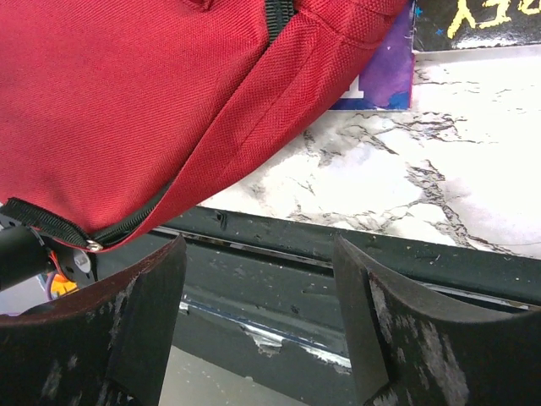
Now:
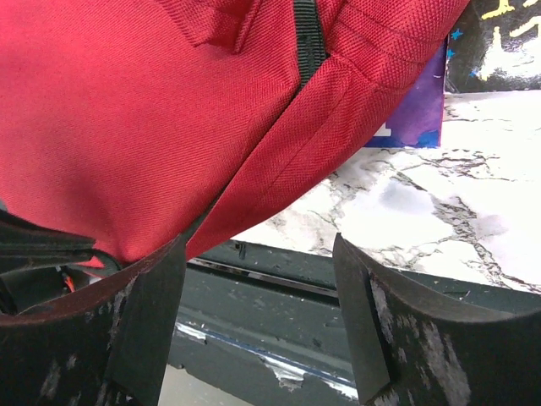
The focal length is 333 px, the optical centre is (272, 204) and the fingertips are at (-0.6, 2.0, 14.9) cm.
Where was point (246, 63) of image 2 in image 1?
[215, 21]
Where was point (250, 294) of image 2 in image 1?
[231, 263]
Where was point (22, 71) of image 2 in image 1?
out of view
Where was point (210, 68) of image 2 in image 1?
[179, 27]
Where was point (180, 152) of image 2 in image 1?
[148, 112]
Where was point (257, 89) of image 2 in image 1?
[225, 47]
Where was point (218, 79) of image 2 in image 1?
[187, 37]
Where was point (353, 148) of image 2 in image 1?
[322, 105]
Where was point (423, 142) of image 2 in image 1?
[394, 104]
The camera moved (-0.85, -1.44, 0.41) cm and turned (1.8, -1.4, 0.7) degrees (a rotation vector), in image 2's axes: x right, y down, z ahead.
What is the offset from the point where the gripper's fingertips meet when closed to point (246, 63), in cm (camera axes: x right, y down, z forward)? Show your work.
In image 1: (215, 21)
Lens distortion: small
Without the rotation = (215, 21) rotated by (-1.8, 1.4, -0.7) degrees = (222, 36)
Parallax in y = 36 - 63 = -27 px
Pixels from centre = 36 - 204 = -168 px
Depth = (focal length * move down - pixels from centre * move ahead) / parallax = (333 * (-1.44) - (-168) * 0.41) / (-27) = (-479.52 - (-68.88)) / (-27) = -410.64 / (-27) = 15.2 cm
Right of the camera = (x - centre x) * depth / focal length = (246 - 272) * 15.2 / 333 = -1.2 cm
Down from the camera = (y - centre y) * depth / focal length = (63 - 204) * 15.2 / 333 = -6.4 cm
From the fingertips = (right, down, depth) - fingertips = (-1.2, -6.4, 15.2) - (-0.6, 2.0, 14.9) = (-0.6, -8.4, 0.3) cm
Would closing now pinch that exact spot? no
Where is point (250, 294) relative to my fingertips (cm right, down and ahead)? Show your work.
In image 1: (231, 263)
Lens distortion: small
Without the rotation = (231, 263) rotated by (-1.8, 1.4, -0.7) degrees = (240, 274)
Parallax in y = 274 - 294 = -20 px
Pixels from centre = 274 - 204 = 70 px
Depth = (focal length * move down - pixels from centre * move ahead) / parallax = (333 * (-1.44) - 70 * 0.41) / (-20) = (-479.52 - 28.7) / (-20) = -508.22 / (-20) = 25.4 cm
Right of the camera = (x - centre x) * depth / focal length = (250 - 272) * 25.4 / 333 = -1.7 cm
Down from the camera = (y - centre y) * depth / focal length = (294 - 204) * 25.4 / 333 = 6.9 cm
From the fingertips = (right, down, depth) - fingertips = (-1.7, 6.9, 25.4) - (-0.6, 2.0, 14.9) = (-1.1, 4.9, 10.5) cm
Would closing now pinch that exact spot? no
